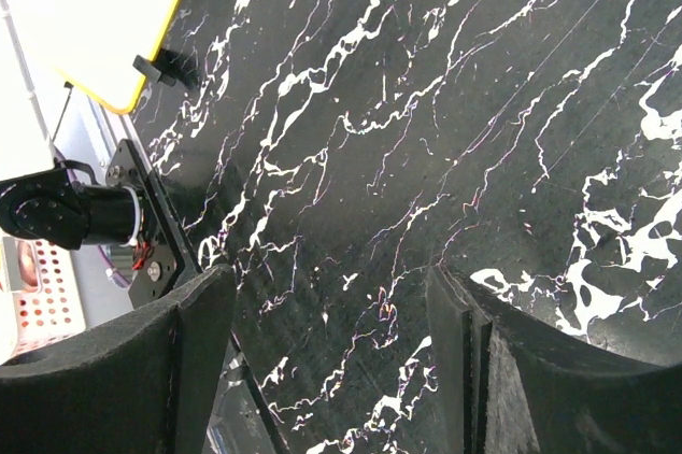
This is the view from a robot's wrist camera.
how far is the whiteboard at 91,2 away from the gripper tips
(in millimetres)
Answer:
Approx. 449 millimetres.
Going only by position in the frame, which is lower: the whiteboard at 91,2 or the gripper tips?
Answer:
The gripper tips.
